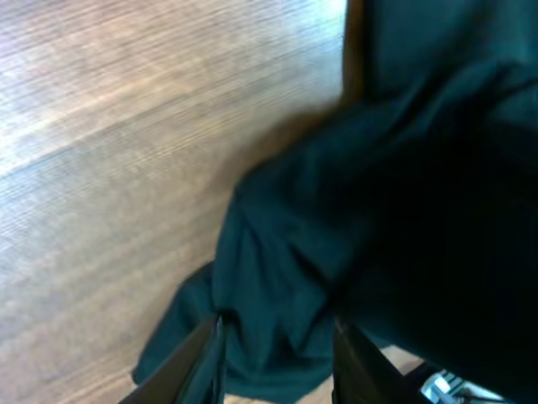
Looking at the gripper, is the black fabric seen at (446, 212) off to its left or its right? Right.
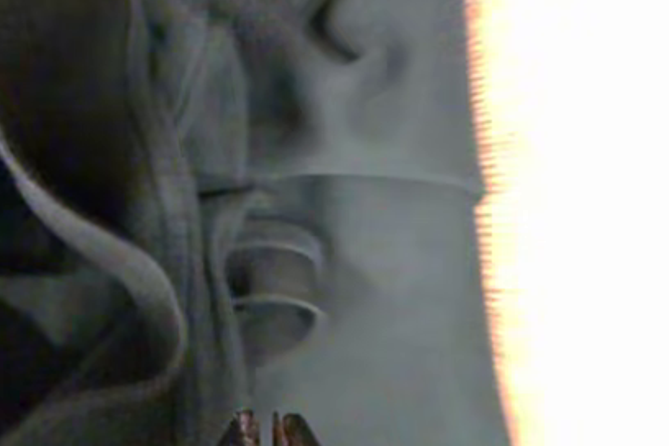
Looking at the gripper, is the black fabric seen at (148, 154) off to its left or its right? Left.
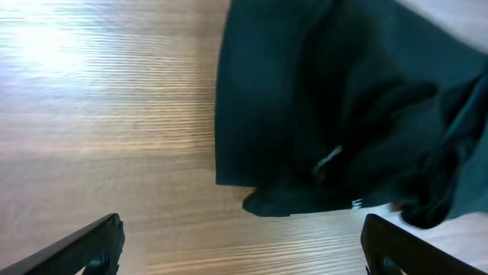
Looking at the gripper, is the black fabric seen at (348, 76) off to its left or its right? Right.
